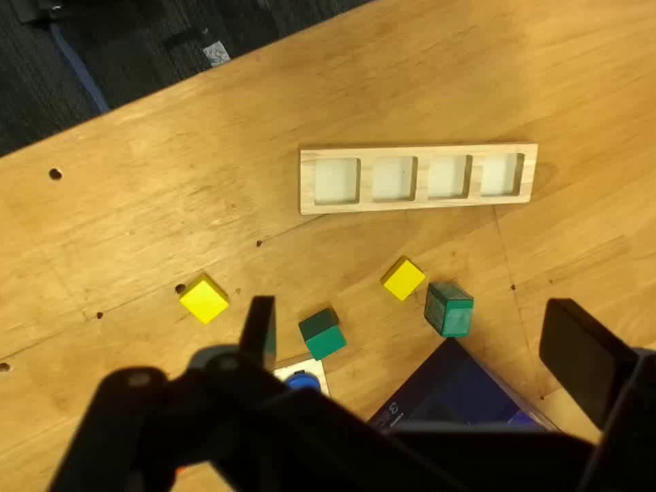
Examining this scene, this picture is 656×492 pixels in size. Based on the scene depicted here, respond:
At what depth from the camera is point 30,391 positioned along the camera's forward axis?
1.390 ft

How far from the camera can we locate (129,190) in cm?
38.8

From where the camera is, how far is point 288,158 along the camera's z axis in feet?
1.345

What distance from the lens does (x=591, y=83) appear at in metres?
0.451

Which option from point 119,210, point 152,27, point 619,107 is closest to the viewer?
point 119,210

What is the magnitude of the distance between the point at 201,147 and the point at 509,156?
10.49 inches

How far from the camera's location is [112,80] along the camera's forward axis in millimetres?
1169

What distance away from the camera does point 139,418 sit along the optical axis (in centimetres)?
9.4

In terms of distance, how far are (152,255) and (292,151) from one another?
0.143 metres

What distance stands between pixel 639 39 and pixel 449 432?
1.583 ft

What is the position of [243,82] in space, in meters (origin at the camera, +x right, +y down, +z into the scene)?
(-0.065, -0.125, 0.382)

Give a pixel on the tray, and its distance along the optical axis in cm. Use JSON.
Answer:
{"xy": [307, 181], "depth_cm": 40.7}

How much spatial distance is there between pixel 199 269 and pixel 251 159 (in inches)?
4.07

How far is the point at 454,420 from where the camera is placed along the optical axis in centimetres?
43.2

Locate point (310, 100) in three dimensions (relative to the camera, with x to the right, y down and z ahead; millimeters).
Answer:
(-14, -116, 399)

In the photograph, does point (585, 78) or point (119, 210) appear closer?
point (119, 210)

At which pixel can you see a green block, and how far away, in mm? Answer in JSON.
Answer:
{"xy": [449, 311], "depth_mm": 446}

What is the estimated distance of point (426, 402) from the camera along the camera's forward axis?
1.539 ft

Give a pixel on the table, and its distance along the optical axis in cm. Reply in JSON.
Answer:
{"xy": [596, 232], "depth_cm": 50.4}

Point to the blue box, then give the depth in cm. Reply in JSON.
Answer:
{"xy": [459, 389], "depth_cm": 44.9}

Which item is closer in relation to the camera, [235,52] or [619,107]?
[619,107]
